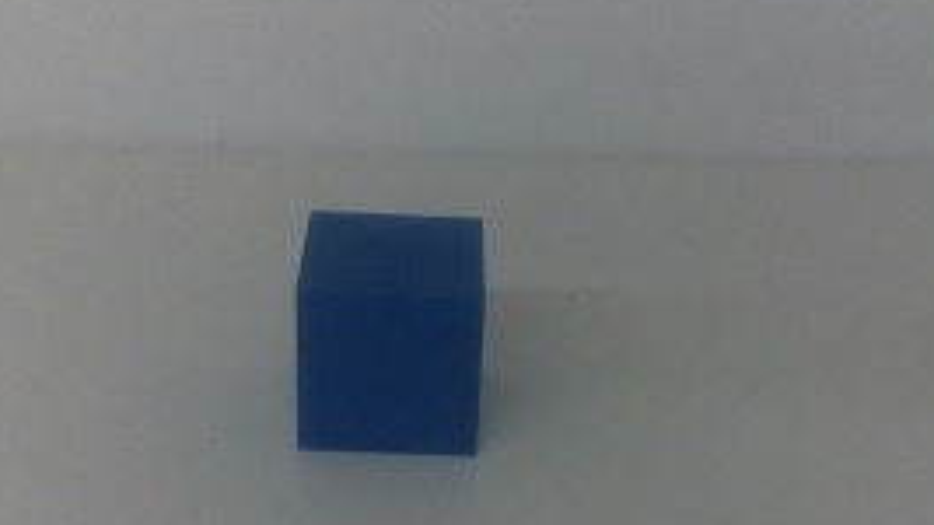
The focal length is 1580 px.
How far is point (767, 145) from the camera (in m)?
0.63
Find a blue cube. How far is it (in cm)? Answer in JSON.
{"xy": [390, 292], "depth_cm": 40.9}
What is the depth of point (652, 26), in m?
0.60
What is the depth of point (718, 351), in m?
0.50
